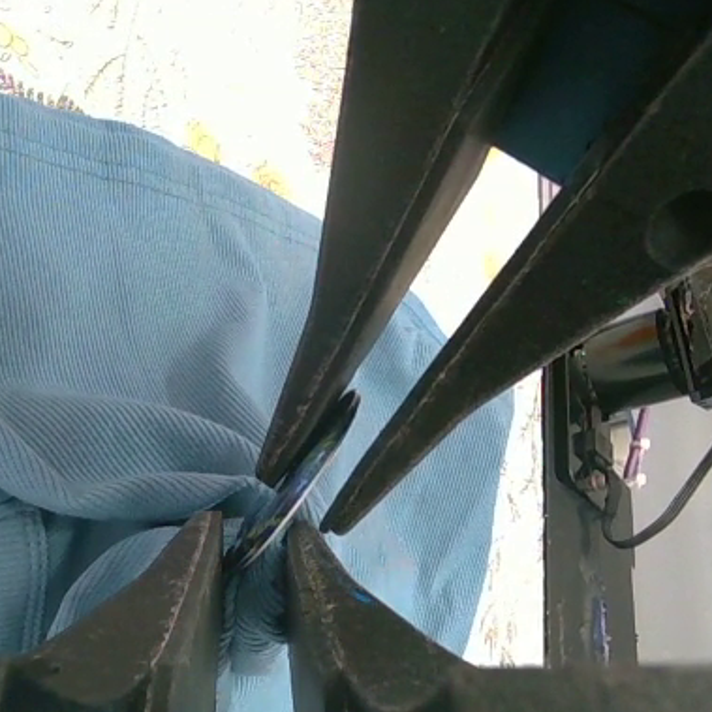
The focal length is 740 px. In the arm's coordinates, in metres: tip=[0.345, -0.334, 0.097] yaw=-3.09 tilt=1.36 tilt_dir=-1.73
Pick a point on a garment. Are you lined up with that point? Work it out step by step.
Garment: at (83, 333)
Spot straight below the gripper: (107, 573)
Offset right in the image ≈ -0.003 m
Offset up in the image ≈ 0.076 m
Image right, in the arm's axes = (cos(yaw), sin(yaw)) = (cos(-3.09), sin(-3.09)) = (-0.999, -0.052)
Image up, in the arm's axes = (-sin(yaw), cos(yaw)) = (0.052, -0.999)
Move = offset right · image right + offset up · image up = -0.003 · (-0.999, -0.052) + 0.076 · (0.052, -0.999) = (0.007, -0.076) m
Target = tip + move = (0.345, -0.334) + (0.007, -0.076) = (0.352, -0.410) m
Distance to move = √(0.007² + (-0.076)²) = 0.076 m
Lined up (within 0.02 m)? 0.076 ≥ 0.02, so no
